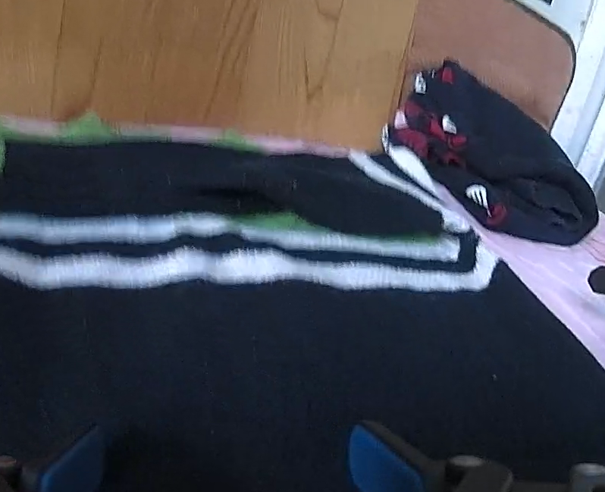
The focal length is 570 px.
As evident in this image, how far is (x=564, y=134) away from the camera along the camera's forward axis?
0.814 meters

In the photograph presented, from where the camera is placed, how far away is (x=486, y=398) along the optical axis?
10.20 inches

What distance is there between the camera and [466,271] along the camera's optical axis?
36.7cm

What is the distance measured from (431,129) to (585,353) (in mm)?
307

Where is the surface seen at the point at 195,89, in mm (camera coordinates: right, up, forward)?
(-99, 150, 518)

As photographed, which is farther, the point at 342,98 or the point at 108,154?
the point at 342,98

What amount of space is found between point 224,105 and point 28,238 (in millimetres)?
314

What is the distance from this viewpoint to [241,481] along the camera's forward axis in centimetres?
17.8

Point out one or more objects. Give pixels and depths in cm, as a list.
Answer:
- sweater (207, 357): 23.0 cm

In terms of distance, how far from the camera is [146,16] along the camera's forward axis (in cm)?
46.1

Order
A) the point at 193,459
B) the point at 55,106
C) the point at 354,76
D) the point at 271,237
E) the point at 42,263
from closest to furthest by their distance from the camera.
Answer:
the point at 193,459
the point at 42,263
the point at 271,237
the point at 55,106
the point at 354,76

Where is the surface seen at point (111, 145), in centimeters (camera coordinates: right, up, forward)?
(-13.3, 7.2, 37.8)

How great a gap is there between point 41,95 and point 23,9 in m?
0.081

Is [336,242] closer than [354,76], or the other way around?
[336,242]

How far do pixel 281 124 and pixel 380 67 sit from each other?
0.429 ft

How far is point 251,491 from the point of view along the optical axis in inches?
6.90

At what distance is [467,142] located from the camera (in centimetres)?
53.4

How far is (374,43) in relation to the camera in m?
0.582
